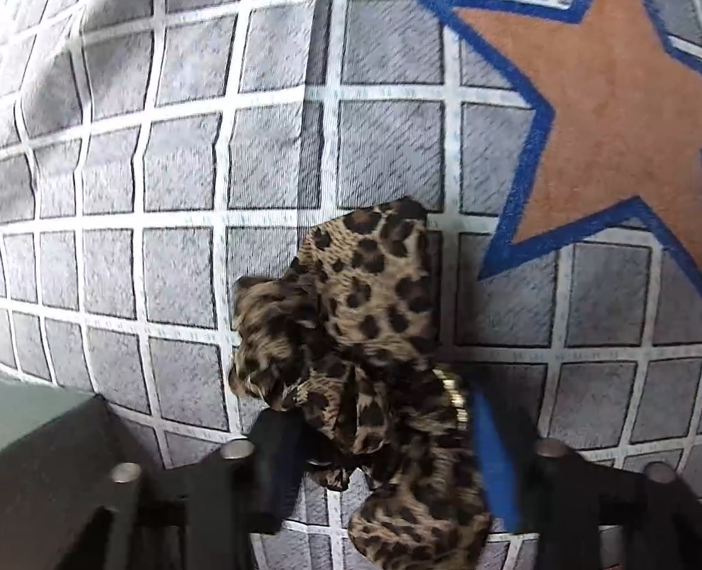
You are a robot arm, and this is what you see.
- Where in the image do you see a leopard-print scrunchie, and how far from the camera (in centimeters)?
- column 352, row 345, 10 cm
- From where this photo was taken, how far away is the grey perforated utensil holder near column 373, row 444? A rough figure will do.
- not in view
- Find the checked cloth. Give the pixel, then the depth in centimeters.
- column 276, row 150, 11 cm
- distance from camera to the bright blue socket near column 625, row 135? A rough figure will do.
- not in view
